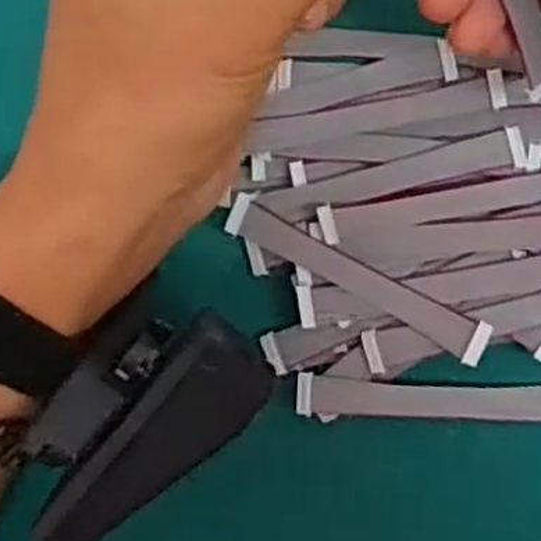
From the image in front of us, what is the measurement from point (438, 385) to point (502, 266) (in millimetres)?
43

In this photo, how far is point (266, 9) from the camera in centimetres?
20.9

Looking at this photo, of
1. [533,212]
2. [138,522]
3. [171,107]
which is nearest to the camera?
[171,107]

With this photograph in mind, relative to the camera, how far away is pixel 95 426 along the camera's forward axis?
0.773ft

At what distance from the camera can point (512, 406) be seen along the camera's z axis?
0.937 feet

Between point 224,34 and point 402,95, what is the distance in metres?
0.093

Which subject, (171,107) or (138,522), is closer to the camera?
(171,107)

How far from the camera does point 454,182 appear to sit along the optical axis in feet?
0.909

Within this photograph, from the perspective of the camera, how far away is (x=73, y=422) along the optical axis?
0.237m

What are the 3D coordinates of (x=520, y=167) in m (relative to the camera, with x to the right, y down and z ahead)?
(0.076, -0.031, 0.272)

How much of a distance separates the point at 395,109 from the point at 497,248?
5.4 centimetres

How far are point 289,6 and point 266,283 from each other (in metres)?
0.113

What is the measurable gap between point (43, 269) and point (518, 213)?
5.37 inches

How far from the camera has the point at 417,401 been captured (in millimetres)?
290

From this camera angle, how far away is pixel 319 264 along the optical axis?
11.38 inches

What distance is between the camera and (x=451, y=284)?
0.927ft

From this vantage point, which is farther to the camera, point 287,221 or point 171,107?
point 287,221

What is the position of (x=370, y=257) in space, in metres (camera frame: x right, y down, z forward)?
(0.032, -0.004, 0.287)

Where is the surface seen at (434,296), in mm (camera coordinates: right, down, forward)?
(51, 8, 283)

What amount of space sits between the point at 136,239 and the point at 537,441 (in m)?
0.143

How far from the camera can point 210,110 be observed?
0.216 meters

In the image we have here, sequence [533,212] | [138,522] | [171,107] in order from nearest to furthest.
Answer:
1. [171,107]
2. [533,212]
3. [138,522]
